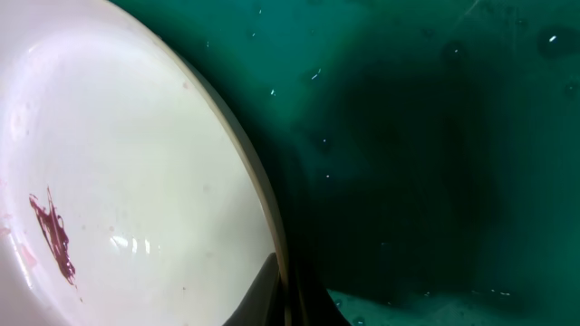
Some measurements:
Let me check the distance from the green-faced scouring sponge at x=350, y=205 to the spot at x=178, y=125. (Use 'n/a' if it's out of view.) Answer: n/a
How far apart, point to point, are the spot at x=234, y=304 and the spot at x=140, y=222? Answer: Approximately 5.0 centimeters.
